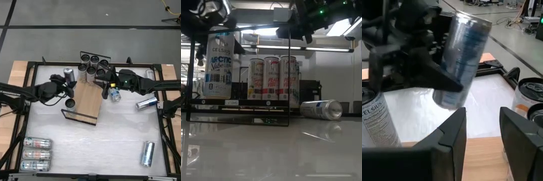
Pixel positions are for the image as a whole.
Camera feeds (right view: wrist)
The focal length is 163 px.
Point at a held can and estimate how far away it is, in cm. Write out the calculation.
Pixel: (460, 60)
Endpoints: (445, 108), (473, 16)
Apparent size = √((473 − 445)² + (108 − 16)²) = 96 px
Real size ≈ 13.0 cm
Depth = focal length × real size / apparent size = 163 × 13.0 / 96 = 22.1 cm
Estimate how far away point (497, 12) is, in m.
4.209
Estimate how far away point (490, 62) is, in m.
0.651
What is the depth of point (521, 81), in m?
0.227
